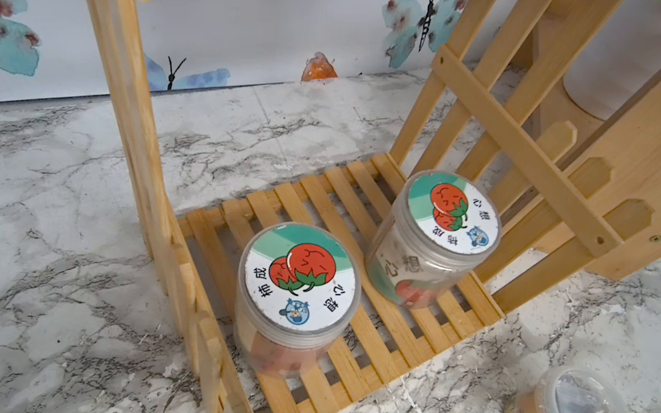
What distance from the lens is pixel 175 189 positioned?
0.388 m

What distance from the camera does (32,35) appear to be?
379 mm

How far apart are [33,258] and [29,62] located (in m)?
0.211

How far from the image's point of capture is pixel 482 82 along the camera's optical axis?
1.171ft

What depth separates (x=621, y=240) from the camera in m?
0.294

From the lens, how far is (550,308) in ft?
1.441

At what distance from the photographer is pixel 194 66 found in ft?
1.562

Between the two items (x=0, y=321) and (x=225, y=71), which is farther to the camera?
(x=225, y=71)

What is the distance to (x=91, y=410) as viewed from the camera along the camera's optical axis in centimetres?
25.4

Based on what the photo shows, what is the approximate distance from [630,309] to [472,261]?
0.958 ft

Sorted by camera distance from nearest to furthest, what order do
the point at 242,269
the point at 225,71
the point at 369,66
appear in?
1. the point at 242,269
2. the point at 225,71
3. the point at 369,66

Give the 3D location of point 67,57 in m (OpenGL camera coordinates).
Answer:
(-0.284, 0.149, -0.405)

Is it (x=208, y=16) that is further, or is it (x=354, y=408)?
(x=208, y=16)

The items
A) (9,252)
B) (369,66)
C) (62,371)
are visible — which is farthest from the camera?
(369,66)

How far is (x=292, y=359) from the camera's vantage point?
9.95 inches

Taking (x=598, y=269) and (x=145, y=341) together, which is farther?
(x=598, y=269)

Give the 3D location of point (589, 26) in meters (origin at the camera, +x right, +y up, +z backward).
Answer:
(0.161, 0.104, -0.286)

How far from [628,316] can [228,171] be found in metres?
0.470

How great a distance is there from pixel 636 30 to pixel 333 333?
0.441 meters

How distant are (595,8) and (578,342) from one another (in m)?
0.301

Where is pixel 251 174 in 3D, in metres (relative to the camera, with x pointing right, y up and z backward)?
(-0.089, 0.031, -0.427)

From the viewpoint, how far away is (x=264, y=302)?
23.1cm

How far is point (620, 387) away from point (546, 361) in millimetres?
79
